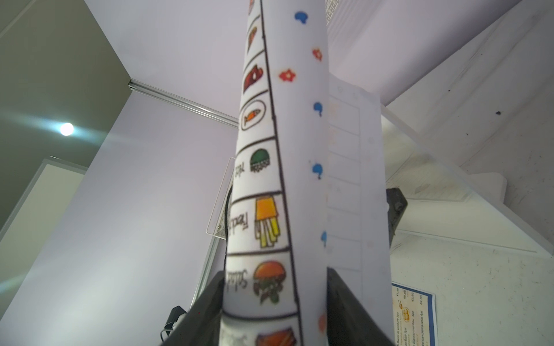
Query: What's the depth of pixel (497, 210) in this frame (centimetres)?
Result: 21.7cm
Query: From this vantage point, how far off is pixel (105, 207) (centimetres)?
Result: 72.3cm
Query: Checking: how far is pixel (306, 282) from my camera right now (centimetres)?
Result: 6.8cm
